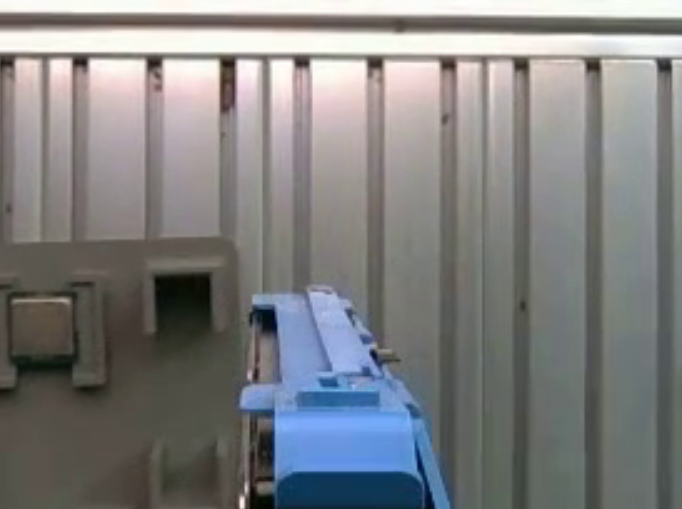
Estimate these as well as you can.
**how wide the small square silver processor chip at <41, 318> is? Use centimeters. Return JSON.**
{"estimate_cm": 3.4}

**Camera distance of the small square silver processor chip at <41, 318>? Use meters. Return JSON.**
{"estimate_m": 0.514}

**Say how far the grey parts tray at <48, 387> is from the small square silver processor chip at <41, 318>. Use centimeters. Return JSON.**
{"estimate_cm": 4.0}

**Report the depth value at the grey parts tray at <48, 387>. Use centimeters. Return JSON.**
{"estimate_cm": 52.5}

